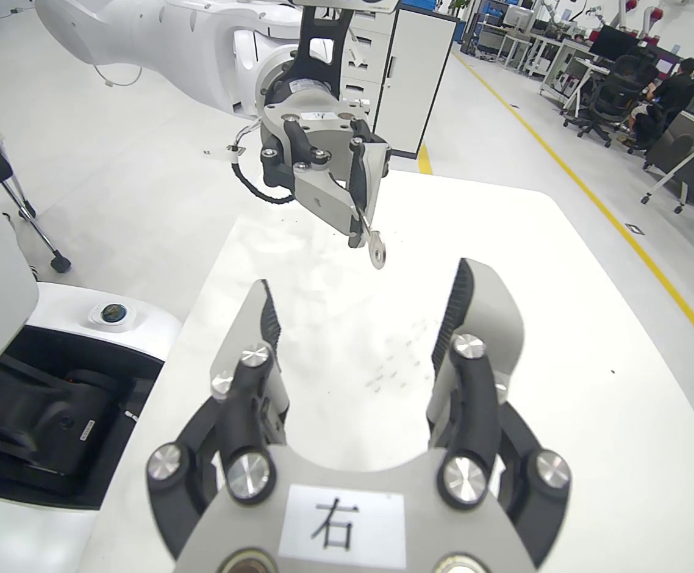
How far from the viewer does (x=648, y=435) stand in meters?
0.280

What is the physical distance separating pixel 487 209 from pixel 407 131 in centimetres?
195.7

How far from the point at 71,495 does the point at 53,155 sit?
261.6 cm

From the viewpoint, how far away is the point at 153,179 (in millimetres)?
1906

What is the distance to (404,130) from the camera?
7.136 feet

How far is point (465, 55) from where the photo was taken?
5.376 m

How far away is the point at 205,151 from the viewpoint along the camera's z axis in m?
2.215

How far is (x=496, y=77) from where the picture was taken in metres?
4.993

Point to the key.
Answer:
(379, 254)

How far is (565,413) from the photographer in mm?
290

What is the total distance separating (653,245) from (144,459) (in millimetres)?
3118

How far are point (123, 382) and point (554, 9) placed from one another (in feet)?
24.549

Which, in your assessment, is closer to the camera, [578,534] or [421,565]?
[421,565]

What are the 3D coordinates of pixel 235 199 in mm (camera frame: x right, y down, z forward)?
(-723, -579, 1848)

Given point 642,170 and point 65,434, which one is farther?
point 642,170

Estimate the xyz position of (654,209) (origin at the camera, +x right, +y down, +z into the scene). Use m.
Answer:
(2.859, -0.712, 2.456)

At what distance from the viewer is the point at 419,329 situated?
0.340 meters

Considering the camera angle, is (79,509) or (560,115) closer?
(79,509)
